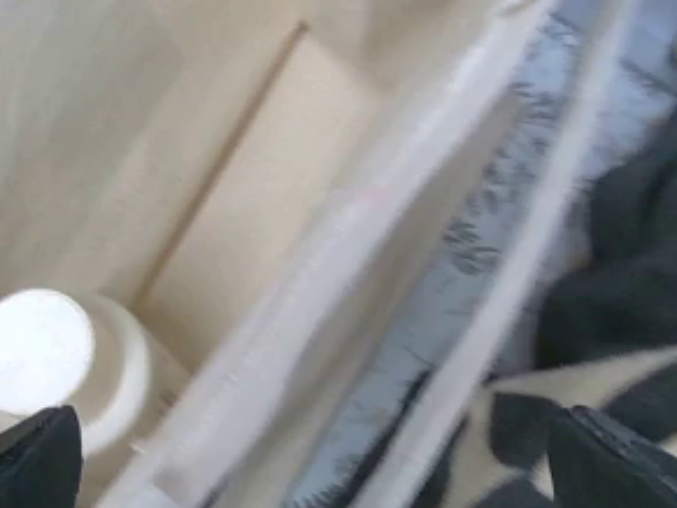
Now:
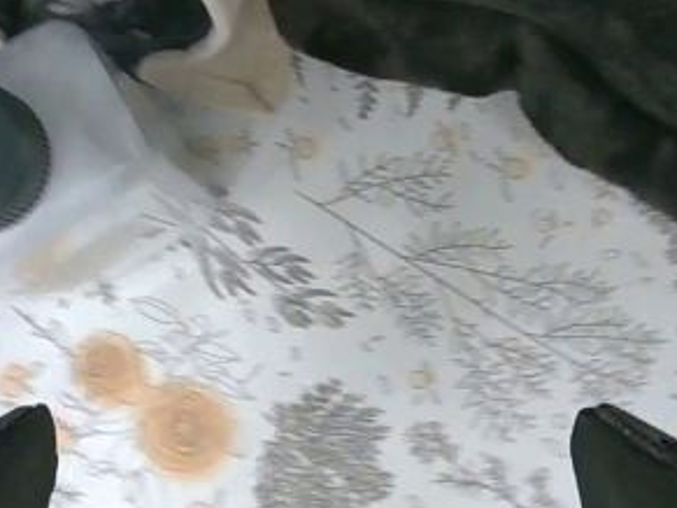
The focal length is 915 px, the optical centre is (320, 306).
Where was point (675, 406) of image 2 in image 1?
out of view
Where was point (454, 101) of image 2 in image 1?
out of view
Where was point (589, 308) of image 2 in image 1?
out of view
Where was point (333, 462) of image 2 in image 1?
out of view
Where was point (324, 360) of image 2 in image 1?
out of view
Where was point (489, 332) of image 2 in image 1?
out of view
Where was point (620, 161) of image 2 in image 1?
out of view
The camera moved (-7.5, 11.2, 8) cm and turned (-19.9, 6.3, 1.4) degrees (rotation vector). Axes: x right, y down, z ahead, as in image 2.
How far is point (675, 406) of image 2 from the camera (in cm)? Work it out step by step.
Match in image 1: out of view, so can't triangulate
Depth by eye ~ 38.3 cm
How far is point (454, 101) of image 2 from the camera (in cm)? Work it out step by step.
Match in image 1: out of view, so can't triangulate
Depth by eye ~ 37.9 cm
